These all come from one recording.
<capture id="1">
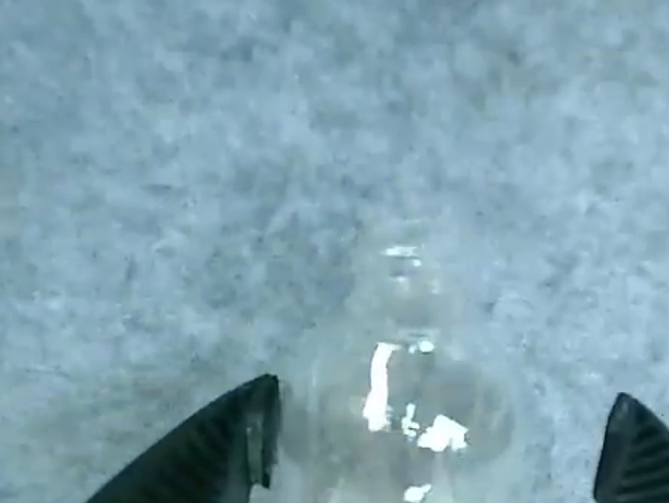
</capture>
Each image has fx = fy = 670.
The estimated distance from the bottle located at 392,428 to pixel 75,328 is 2.7 inches.
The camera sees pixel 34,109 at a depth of 4.7 inches.
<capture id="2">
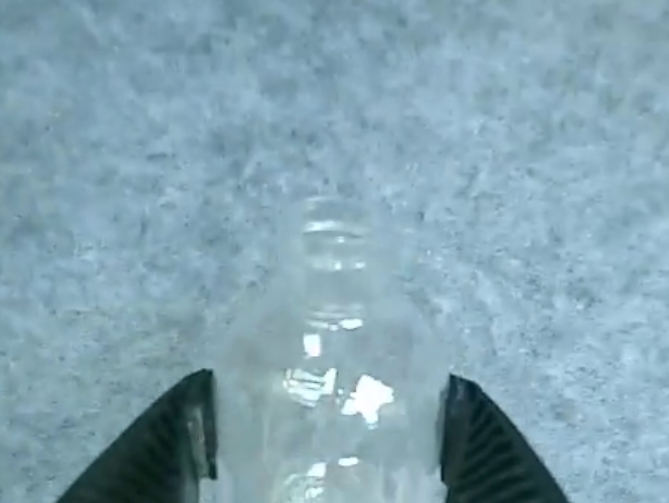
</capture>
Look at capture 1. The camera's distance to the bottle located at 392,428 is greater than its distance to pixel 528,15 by 1.3 inches.
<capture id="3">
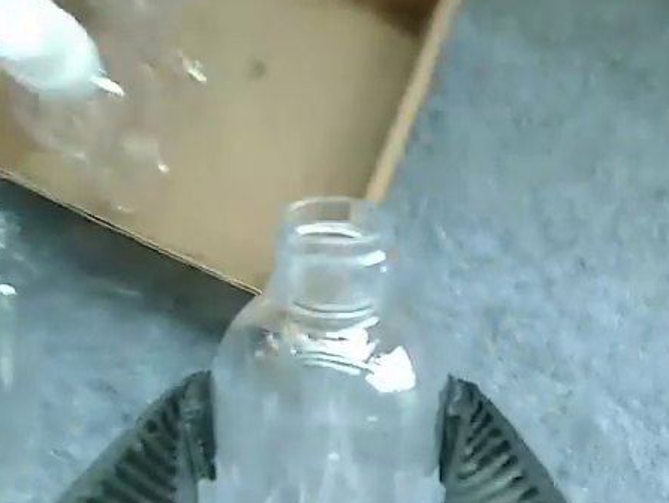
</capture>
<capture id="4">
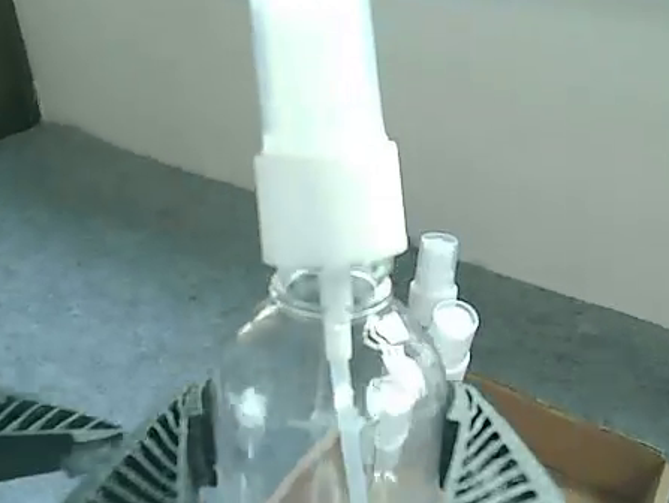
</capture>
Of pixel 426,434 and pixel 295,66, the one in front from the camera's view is pixel 295,66.
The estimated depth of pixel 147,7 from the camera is 23.7 inches.
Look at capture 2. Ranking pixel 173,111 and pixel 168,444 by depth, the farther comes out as pixel 173,111.
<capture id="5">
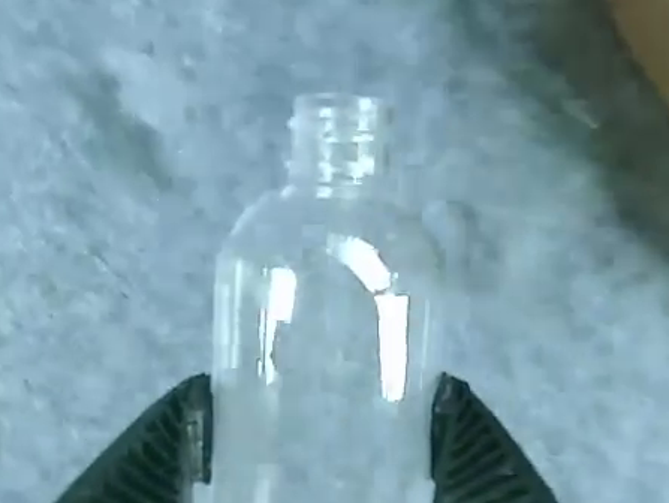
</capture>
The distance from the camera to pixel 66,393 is 8.2 inches.
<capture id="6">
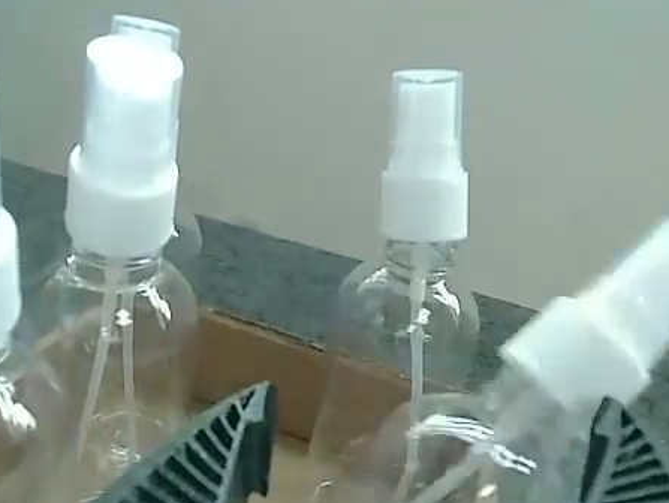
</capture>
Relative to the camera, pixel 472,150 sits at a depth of 14.5 inches.
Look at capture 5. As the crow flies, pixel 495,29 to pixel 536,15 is 0.5 inches.
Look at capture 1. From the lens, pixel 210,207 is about 4.9 inches away.
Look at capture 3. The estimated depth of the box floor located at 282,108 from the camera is 12.1 inches.
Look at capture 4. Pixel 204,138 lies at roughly 25.2 inches from the camera.
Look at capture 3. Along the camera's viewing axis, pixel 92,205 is 11.5 inches out.
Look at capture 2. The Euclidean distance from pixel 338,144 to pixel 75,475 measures 5.1 inches.
